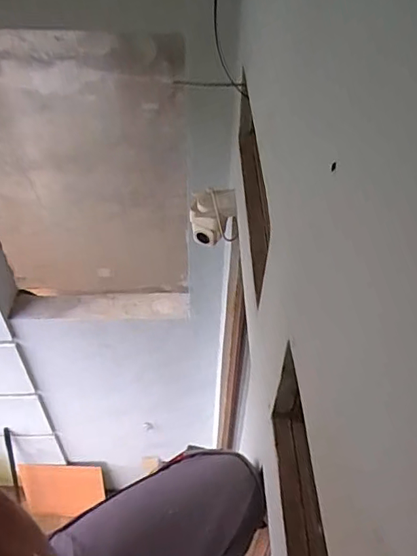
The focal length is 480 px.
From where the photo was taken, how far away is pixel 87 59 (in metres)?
2.086

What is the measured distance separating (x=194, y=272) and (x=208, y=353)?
363 mm

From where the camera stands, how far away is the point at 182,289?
168.0cm

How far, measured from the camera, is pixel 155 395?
1.965 m

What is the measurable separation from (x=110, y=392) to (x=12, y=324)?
529mm

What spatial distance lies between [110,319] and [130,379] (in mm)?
376

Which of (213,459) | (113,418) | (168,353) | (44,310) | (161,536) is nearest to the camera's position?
(161,536)

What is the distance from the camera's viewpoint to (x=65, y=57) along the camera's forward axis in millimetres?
2124

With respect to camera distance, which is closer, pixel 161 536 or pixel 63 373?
pixel 161 536

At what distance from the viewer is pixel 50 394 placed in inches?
74.66

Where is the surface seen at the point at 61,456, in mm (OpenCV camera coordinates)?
(-674, 815, 2231)

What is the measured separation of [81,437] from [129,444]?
0.218 m

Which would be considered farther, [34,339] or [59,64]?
[59,64]

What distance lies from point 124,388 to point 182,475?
1.340m

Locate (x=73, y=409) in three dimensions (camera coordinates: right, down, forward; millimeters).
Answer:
(-553, 540, 1999)

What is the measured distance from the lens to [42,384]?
1.857 m

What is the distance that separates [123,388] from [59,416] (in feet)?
1.059

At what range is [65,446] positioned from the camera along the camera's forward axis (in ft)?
7.148

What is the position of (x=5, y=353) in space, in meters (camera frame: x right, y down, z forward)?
(-0.709, 0.263, 1.706)

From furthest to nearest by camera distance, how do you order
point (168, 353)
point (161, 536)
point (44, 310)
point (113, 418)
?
1. point (113, 418)
2. point (168, 353)
3. point (44, 310)
4. point (161, 536)

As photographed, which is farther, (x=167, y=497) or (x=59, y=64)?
(x=59, y=64)

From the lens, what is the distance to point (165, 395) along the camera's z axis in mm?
1979

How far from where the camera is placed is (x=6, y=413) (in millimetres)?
1975
